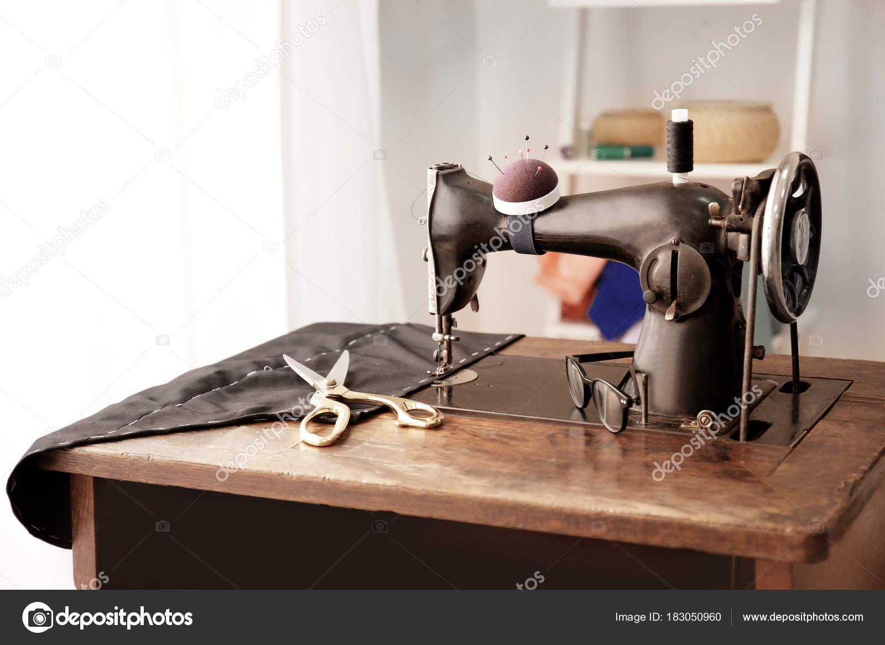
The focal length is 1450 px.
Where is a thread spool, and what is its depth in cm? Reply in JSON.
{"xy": [680, 145], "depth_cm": 150.2}
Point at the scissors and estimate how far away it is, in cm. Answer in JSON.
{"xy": [341, 409], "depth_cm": 152.5}
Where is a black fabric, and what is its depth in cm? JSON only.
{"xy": [240, 400], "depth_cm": 160.6}
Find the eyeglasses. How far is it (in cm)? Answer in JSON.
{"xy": [604, 389], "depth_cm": 148.5}
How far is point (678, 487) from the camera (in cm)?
134.5
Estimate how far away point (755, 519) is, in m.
1.276
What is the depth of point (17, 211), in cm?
198.4
